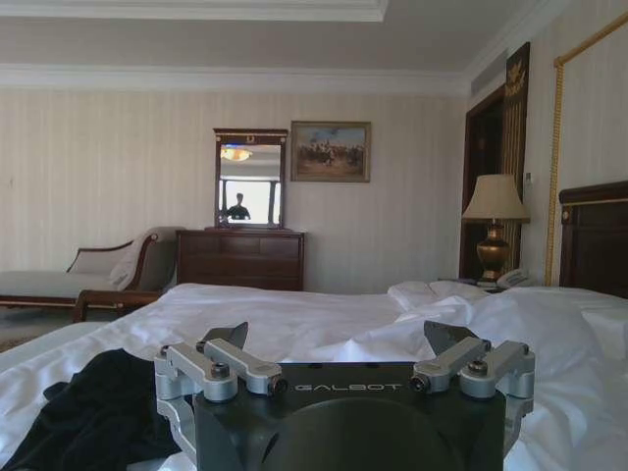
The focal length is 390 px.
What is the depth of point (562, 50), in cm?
225.5
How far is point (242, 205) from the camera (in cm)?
387.8
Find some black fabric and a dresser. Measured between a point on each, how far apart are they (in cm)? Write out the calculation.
Black fabric: pixel (99, 422), depth ≈ 58.6 cm
Dresser: pixel (234, 257), depth ≈ 344.7 cm
Offset in the image plane ≈ 42.1 cm
Depth offset = 344.7 - 58.6 = 286.1 cm
Distance = sqrt(offset in the image plane^2 + depth offset^2) = sqrt(42.1^2 + 286.1^2) = 289.2 cm
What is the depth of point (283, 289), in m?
3.430
